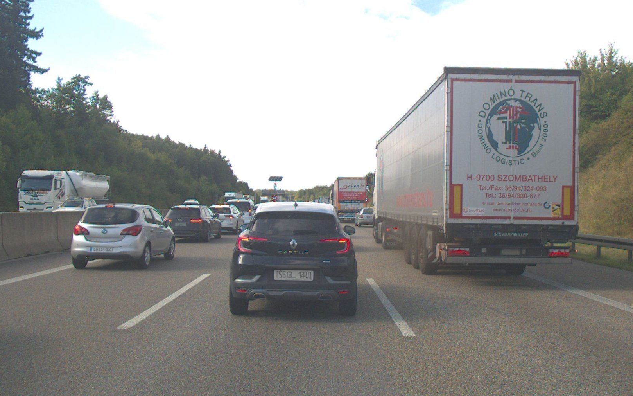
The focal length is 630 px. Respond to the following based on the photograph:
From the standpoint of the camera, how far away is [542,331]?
7.82 metres

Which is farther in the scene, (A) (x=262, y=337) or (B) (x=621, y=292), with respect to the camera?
(B) (x=621, y=292)

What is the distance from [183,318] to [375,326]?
8.46 ft

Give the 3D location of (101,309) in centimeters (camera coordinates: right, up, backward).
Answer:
(-315, -155, -936)

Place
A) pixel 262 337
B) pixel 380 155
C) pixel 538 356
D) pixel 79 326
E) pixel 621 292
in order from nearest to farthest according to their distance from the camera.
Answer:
pixel 538 356 → pixel 262 337 → pixel 79 326 → pixel 621 292 → pixel 380 155

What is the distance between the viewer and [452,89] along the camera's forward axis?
37.4ft

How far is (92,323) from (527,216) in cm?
775

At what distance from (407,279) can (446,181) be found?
2395mm

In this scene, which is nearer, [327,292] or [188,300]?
[327,292]

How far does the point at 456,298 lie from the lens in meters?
11.2

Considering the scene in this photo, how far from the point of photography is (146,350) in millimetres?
6778

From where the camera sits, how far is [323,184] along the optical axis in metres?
56.5

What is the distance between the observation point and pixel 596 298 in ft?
35.5

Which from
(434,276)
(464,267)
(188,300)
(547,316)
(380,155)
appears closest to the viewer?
(547,316)

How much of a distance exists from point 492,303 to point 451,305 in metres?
1.32

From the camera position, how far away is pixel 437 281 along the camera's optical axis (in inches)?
518

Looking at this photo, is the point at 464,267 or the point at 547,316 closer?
the point at 547,316

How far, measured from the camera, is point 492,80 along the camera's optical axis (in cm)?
1168

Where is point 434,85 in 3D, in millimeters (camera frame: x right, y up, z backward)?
(2182, 1985, -11615)

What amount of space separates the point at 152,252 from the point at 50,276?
2553 millimetres

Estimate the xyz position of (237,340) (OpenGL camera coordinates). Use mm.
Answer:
(-907, -1572, -7339)

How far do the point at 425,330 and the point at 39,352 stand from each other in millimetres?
4399

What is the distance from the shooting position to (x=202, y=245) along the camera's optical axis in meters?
23.2
